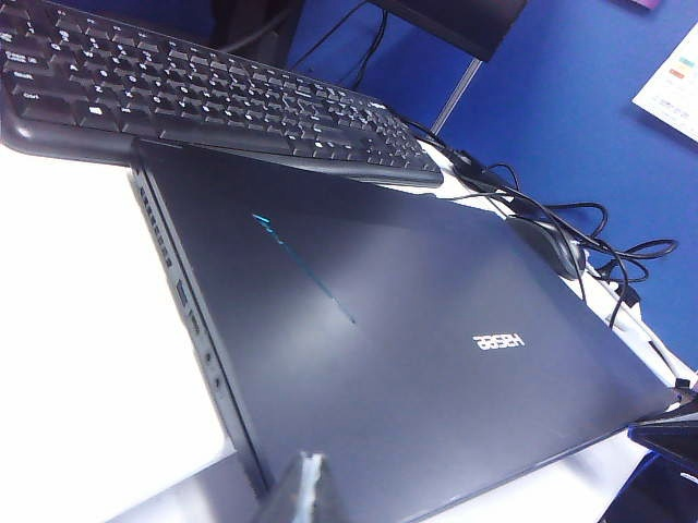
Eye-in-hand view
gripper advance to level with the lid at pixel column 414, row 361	139 mm
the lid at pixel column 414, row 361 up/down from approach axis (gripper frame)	down: 92 mm
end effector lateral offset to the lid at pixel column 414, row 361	right: 38 mm
